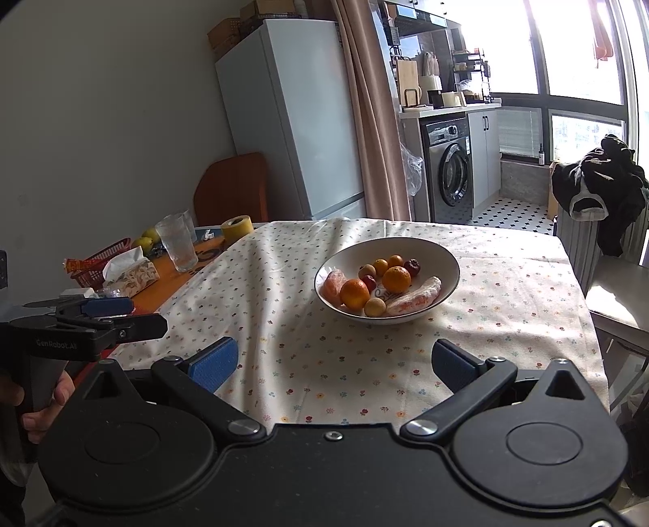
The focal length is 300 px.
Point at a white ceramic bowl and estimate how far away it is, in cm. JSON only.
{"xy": [436, 260], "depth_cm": 44.0}
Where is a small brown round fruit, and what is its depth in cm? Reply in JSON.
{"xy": [375, 308], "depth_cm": 37.9}
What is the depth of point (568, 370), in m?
0.07
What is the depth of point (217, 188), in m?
1.35
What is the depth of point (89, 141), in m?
0.94
